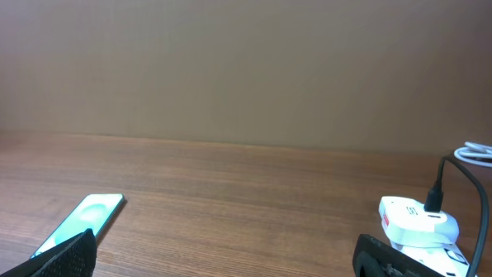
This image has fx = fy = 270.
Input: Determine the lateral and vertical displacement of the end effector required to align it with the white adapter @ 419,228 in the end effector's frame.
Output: right: 21 cm; down: 13 cm
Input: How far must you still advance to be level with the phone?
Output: around 26 cm
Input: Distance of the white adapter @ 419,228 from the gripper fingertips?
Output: around 29 cm
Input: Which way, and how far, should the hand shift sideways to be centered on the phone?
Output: left: 20 cm
